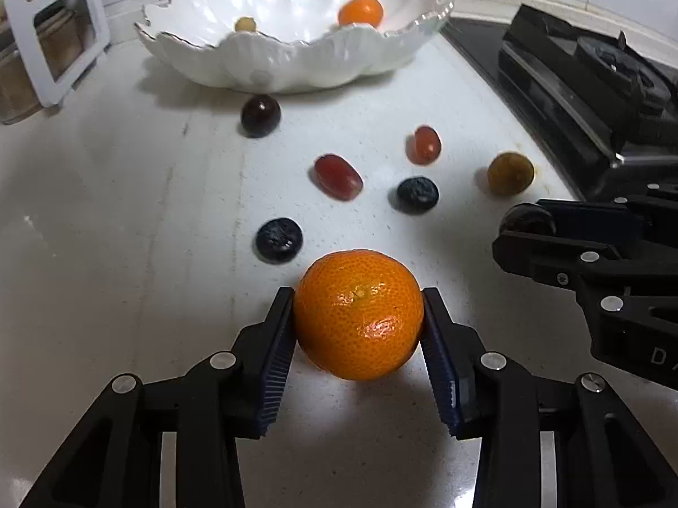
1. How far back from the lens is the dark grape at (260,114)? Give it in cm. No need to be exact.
approximately 21 centimeters
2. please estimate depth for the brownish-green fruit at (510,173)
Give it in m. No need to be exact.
approximately 0.18 meters
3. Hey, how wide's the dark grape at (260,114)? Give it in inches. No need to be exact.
approximately 1 inch
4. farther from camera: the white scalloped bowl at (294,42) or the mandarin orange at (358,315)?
the white scalloped bowl
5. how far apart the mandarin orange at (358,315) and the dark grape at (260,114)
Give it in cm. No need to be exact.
approximately 16 centimeters
